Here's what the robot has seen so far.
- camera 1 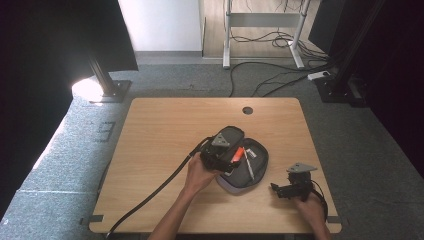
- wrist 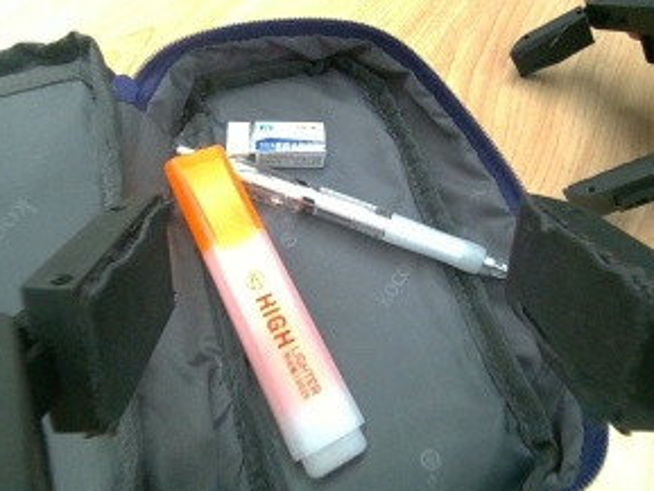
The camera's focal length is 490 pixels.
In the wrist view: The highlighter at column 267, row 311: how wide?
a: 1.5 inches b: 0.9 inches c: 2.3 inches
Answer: b
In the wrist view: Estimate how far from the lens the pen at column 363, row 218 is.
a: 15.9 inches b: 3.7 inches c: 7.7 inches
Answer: c
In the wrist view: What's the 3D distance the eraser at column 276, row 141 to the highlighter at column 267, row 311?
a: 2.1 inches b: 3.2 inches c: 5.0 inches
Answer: b
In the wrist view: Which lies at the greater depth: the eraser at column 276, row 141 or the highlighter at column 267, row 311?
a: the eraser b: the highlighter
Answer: a
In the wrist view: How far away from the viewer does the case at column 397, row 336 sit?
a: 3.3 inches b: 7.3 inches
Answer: b
